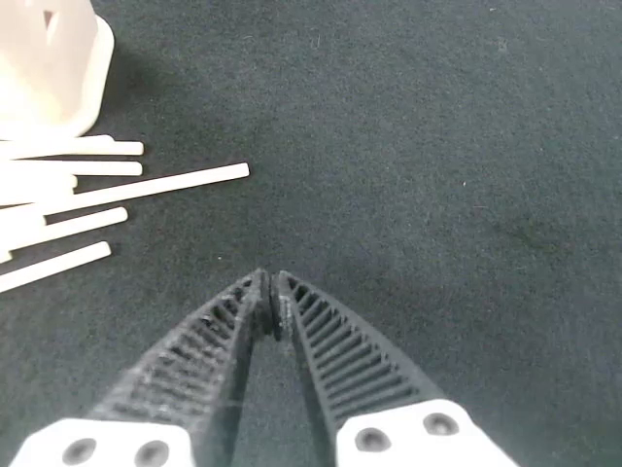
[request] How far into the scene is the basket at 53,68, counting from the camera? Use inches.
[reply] 6.5 in
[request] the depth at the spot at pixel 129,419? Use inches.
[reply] 3.2 in
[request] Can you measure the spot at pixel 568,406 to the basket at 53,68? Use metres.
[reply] 0.233 m
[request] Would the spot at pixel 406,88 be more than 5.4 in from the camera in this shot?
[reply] yes
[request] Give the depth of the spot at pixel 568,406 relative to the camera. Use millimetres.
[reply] 171 mm
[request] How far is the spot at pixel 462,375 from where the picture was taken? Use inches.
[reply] 6.7 in
